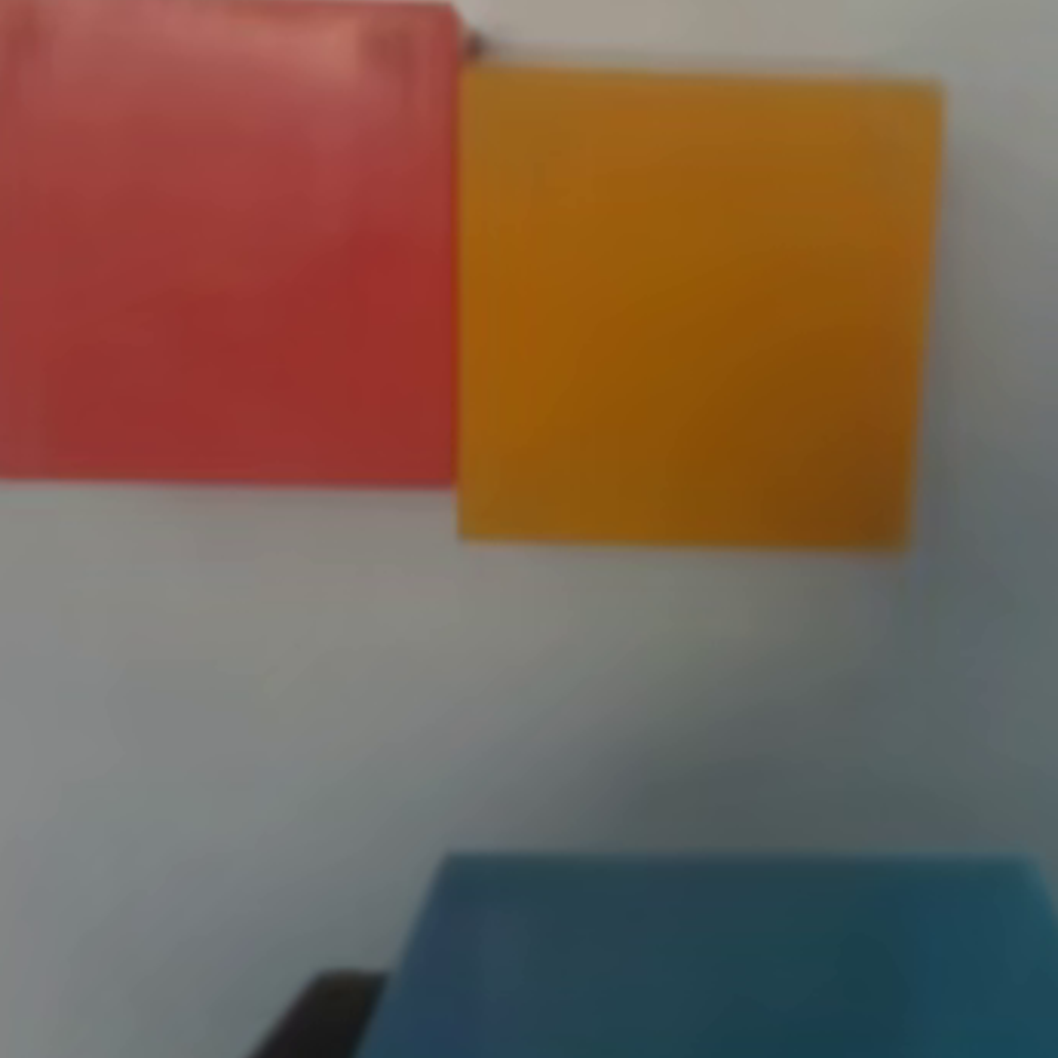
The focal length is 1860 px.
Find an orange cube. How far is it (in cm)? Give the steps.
Position in the image: (700, 308)
Edges: (457, 300), (932, 320)
Size in the image = sqrt((932 - 457)^2 + (320 - 300)^2) = 475 px
Actual size ≈ 4.0 cm
Distance = focal length * actual size / size in the image = 1860 * 4.0 / 475 = 15.7 cm
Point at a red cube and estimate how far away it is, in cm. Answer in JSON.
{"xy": [213, 237], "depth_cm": 15.5}
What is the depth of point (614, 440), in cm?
15.9
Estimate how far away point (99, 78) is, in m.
0.15
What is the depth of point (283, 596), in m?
0.20
